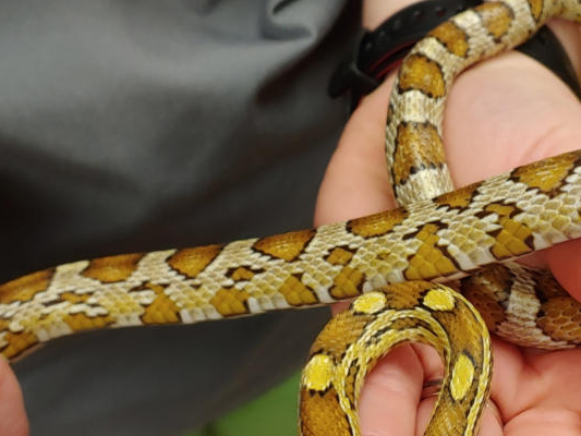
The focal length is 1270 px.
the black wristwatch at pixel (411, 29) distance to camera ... 0.354 m
